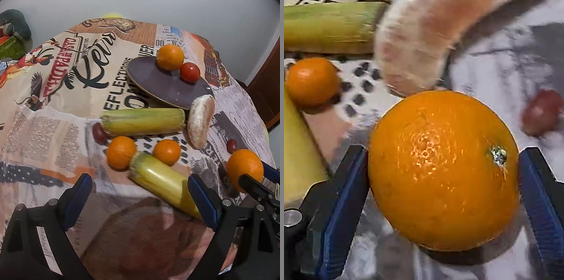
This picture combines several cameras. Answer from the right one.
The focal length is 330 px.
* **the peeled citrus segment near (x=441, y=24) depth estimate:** 0.184 meters
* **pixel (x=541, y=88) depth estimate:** 0.186 meters
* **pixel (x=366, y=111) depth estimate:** 0.194 meters
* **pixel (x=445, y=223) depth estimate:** 0.103 meters
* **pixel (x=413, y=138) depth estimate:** 0.108 meters
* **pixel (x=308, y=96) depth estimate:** 0.190 meters
